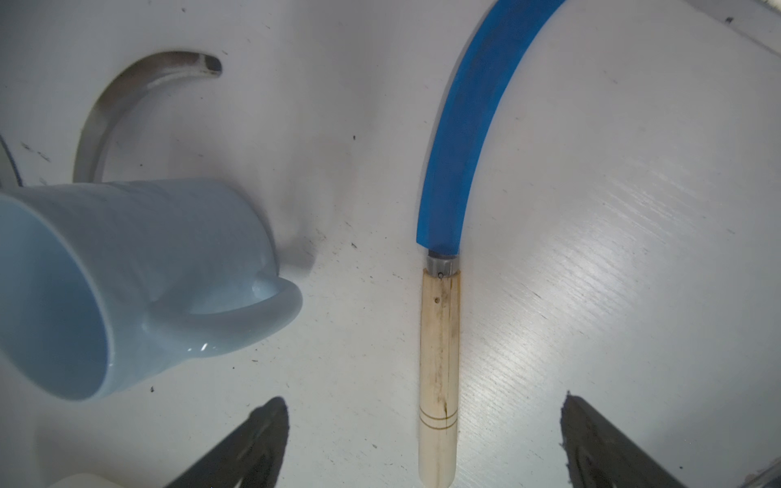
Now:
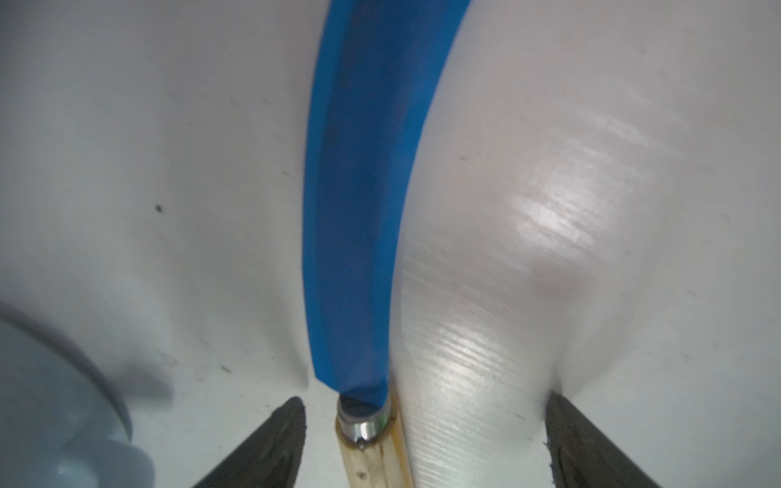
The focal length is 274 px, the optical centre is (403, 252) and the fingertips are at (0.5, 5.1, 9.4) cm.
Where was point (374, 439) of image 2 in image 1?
[448, 276]
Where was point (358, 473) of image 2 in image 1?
[434, 298]
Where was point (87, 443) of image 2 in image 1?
[268, 276]
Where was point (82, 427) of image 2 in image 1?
[264, 267]
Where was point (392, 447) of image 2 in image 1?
[454, 291]
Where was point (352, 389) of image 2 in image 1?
[437, 246]
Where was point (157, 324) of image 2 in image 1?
[322, 211]
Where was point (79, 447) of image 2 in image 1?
[265, 277]
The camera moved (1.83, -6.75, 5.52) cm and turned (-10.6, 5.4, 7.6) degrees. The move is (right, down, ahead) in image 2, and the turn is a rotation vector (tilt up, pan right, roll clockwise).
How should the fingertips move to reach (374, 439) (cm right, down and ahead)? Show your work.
Same point in image 1: (448, 276)
Lens distortion: small
With the camera's turn undone = (448, 276) rotated by (10.6, -5.4, -7.6) degrees = (421, 221)
Parallax in y = 221 - 439 = -218 px
Pixels from centre = 221 - 252 = -31 px
Depth = (focal length * move down - pixels from centre * move ahead) / parallax = (274 * (-6.75) - (-31) * 5.52) / (-218) = (-1849.5 - (-171.12)) / (-218) = -1678.38 / (-218) = 7.7 cm
Right of the camera ~ -0.8 cm
Down from the camera ~ 4.9 cm
Offset = (right, down, depth) - fingertips = (-0.8, 4.9, 7.7) - (0.5, 5.1, 9.4) = (-1.3, -0.2, -1.7) cm
Would the fingertips close on that exact spot? yes
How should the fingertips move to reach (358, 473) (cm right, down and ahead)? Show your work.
Same point in image 1: (434, 298)
Lens distortion: small
With the camera's turn undone = (434, 298) rotated by (10.6, -5.4, -7.6) degrees = (410, 244)
Parallax in y = 244 - 473 = -229 px
Pixels from centre = 244 - 252 = -8 px
Depth = (focal length * move down - pixels from centre * move ahead) / parallax = (274 * (-6.75) - (-8) * 5.52) / (-229) = (-1849.5 - (-44.16)) / (-229) = -1805.34 / (-229) = 7.9 cm
Right of the camera ~ -1.3 cm
Down from the camera ~ 6.0 cm
Offset = (right, down, depth) - fingertips = (-1.3, 6.0, 7.9) - (0.5, 5.1, 9.4) = (-1.8, 0.9, -1.5) cm
Would the fingertips close on that exact spot? yes
